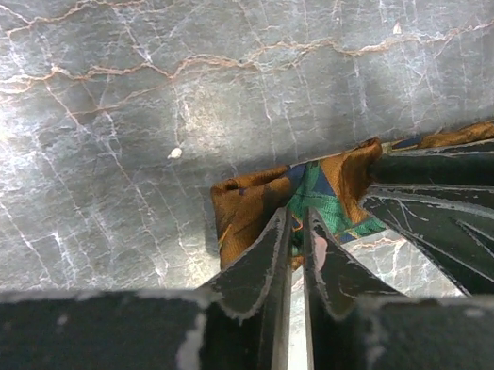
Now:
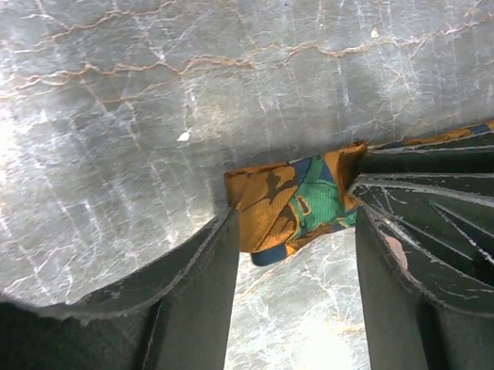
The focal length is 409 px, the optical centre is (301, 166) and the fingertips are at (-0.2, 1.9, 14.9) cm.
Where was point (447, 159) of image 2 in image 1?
[479, 165]
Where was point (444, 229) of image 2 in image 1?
[474, 252]
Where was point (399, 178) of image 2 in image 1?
[420, 190]
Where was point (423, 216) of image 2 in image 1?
[449, 236]
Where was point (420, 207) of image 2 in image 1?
[445, 226]
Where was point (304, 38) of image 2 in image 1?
[317, 34]
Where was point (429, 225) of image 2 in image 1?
[455, 247]
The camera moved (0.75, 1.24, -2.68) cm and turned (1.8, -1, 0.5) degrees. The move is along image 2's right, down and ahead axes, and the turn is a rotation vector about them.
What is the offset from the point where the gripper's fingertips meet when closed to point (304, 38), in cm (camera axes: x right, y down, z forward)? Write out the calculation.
In image 1: (317, 34)
Lens distortion: small
Without the rotation = (317, 34) rotated by (-1.8, 1, -0.5) degrees = (323, 48)
Parallax in x = 323 − 304 = 19 px
Pixels from centre = 323 − 301 = 22 px
Depth = (focal length × move right − pixels from centre × move ahead) ÷ parallax = (409 × 0.75 − 22 × (-2.68)) ÷ 19 = (306.75 − (-58.96)) ÷ 19 = 365.71 ÷ 19 = 19.2 cm
Right of the camera = (x − centre x) × depth ÷ focal length = (304 − 301) × 19.2 ÷ 409 = 0.1 cm
Down from the camera = (y − centre y) × depth ÷ focal length = (38 − 166) × 19.2 ÷ 409 = -6.0 cm
From the fingertips = (right, down, depth) − fingertips = (0.1, -6.0, 19.2) − (-0.2, 1.9, 14.9) = (0.3, -7.9, 4.3) cm
Would closing now pinch that exact spot? no
